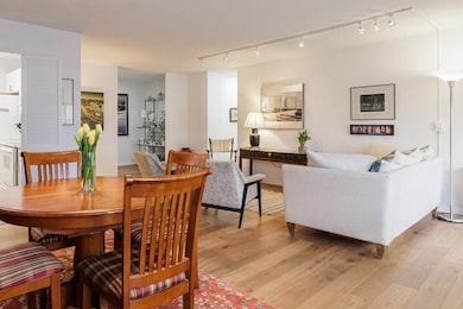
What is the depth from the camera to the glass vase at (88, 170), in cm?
203.1
